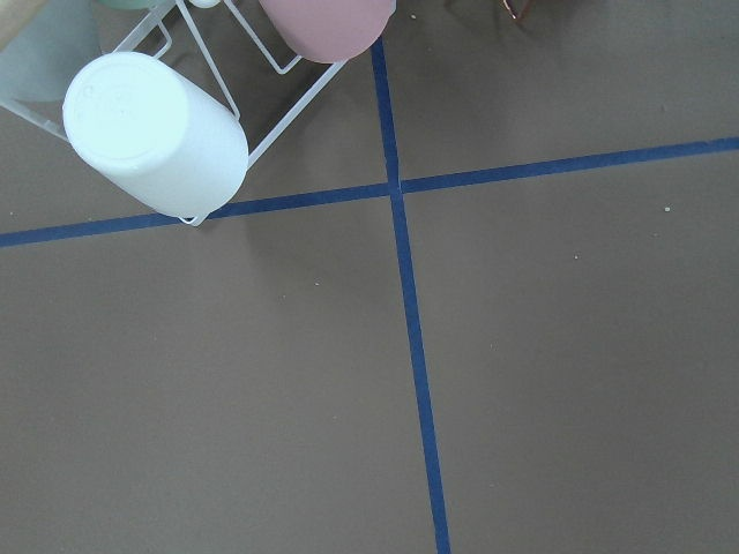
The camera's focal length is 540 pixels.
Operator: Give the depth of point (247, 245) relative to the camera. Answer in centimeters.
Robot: 40.2 cm
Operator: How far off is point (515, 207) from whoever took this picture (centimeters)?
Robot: 39.9 cm
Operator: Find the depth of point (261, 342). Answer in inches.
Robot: 15.7 in
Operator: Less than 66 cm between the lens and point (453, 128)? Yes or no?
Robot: yes
